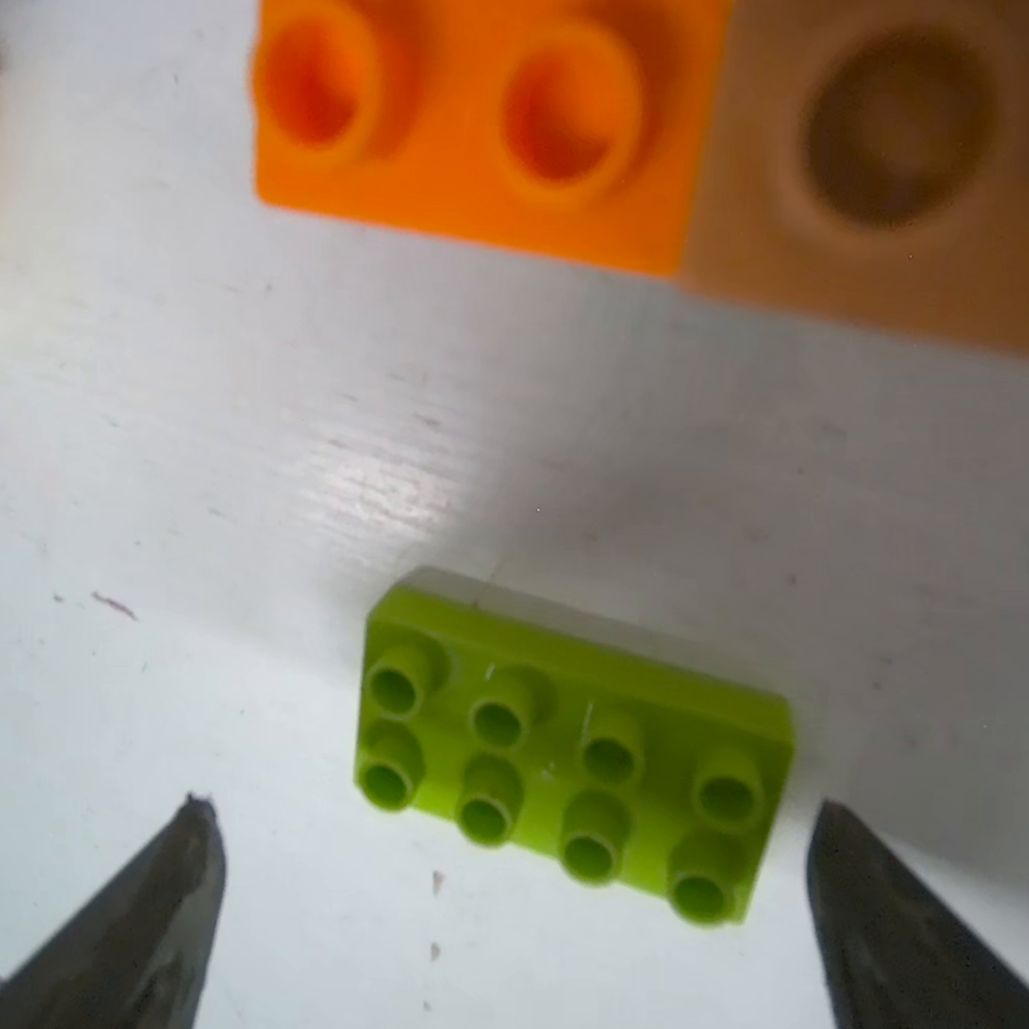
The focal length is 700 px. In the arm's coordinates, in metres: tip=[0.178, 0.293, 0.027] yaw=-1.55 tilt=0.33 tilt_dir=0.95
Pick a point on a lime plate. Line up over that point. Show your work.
Lime plate: at (576, 775)
Going straight down, the gripper lands at: (519, 804)
Offset right in the picture ≈ 0.008 m
Offset up in the picture ≈ 0.005 m
Picture right, in the arm's axes = (cos(yaw), sin(yaw)) = (cos(-1.55), sin(-1.55)) = (0.021, -1.000)
Picture up, in the arm's axes = (-sin(yaw), cos(yaw)) = (1.000, 0.021)
Move = offset right × picture right + offset up × picture up = 0.008 × (0.021, -1.000) + 0.005 × (1.000, 0.021) = (0.005, -0.008) m
Goal = tip + move = (0.178, 0.293) + (0.005, -0.008) = (0.183, 0.285) m
Length of the move = √(0.005² + (-0.008)²) = 0.009 m
Lined up before the move (within 0.02 m)? 0.009 < 0.02, so yes
